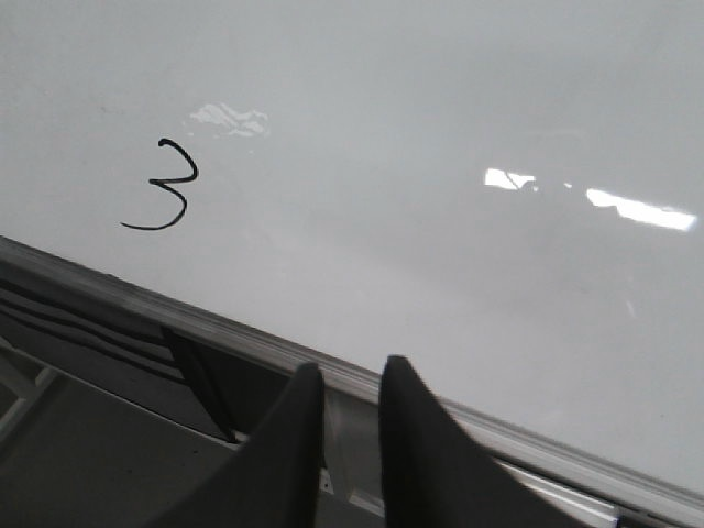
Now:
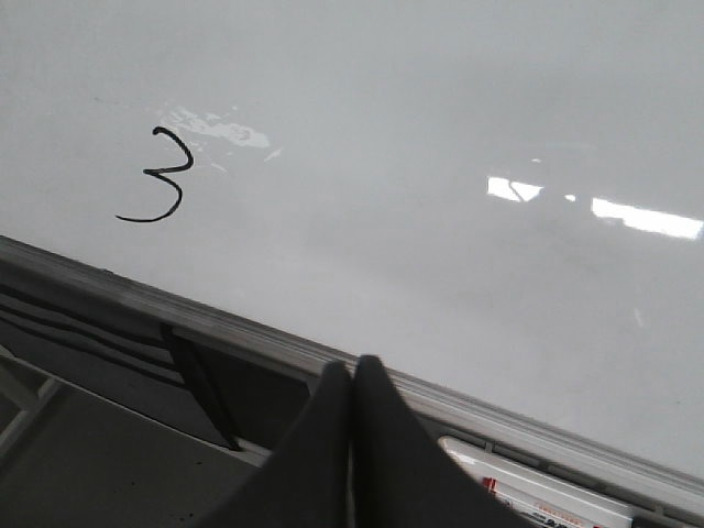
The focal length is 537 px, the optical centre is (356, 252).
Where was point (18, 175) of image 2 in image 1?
[23, 179]
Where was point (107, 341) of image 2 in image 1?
[108, 338]
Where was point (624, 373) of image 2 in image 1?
[610, 387]
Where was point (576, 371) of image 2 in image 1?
[565, 384]
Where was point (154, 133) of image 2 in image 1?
[160, 145]
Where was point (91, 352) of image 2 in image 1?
[92, 347]
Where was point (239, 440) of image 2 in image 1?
[236, 433]
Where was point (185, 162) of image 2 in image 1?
[190, 173]
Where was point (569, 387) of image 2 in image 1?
[558, 399]
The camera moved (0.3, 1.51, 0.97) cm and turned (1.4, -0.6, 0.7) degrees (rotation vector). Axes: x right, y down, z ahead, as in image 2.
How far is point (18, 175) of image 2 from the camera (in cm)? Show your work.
In image 1: (23, 179)
Lens distortion: small
With the camera's turn undone = (23, 179) rotated by (-1.4, 0.6, -0.7) degrees = (31, 197)
Parallax in y = 197 − 175 = 22 px
Pixels from centre = 197 − 252 = -55 px
Depth = (focal length × move down − pixels from centre × move ahead) ÷ parallax = (537 × 1.51 − (-55) × 0.97) ÷ 22 = (810.87 − (-53.35)) ÷ 22 = 864.22 ÷ 22 = 39.3 cm
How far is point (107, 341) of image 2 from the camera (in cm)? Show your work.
In image 1: (108, 338)
Lens distortion: small
With the camera's turn undone = (108, 338) rotated by (-1.4, 0.6, -0.7) degrees = (115, 354)
Parallax in y = 354 − 341 = 13 px
Pixels from centre = 354 − 252 = 102 px
Depth = (focal length × move down − pixels from centre × move ahead) ÷ parallax = (537 × 1.51 − 102 × 0.97) ÷ 13 = (810.87 − 98.94) ÷ 13 = 711.93 ÷ 13 = 54.8 cm
